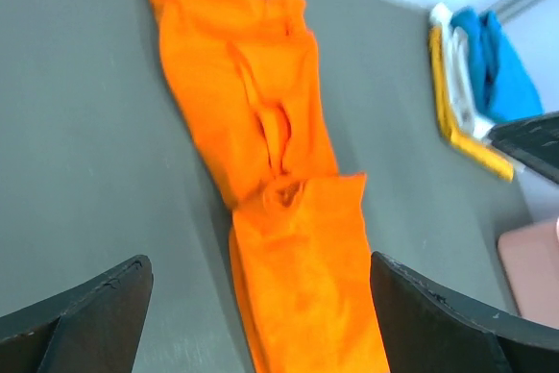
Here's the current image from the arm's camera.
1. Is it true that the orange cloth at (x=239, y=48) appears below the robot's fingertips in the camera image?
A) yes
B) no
B
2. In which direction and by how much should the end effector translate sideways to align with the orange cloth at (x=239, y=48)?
1.9 cm to the left
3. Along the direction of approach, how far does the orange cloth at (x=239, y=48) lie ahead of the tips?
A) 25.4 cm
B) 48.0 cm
A
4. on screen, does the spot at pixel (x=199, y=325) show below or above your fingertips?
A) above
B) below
B
